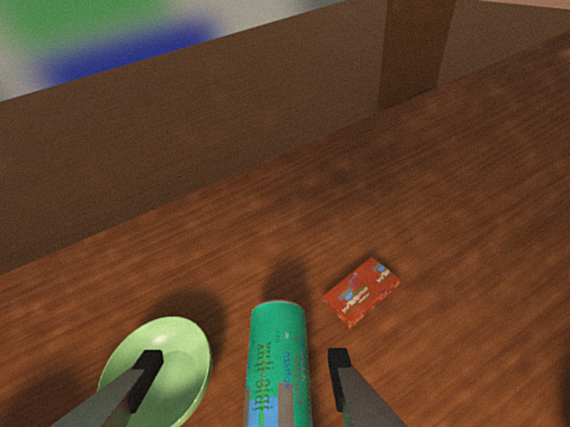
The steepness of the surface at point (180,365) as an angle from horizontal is 0°.
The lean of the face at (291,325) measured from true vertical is 54°.
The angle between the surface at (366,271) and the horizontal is 0°.
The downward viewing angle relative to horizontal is 45°.
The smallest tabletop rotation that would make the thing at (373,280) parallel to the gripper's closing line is 37°.
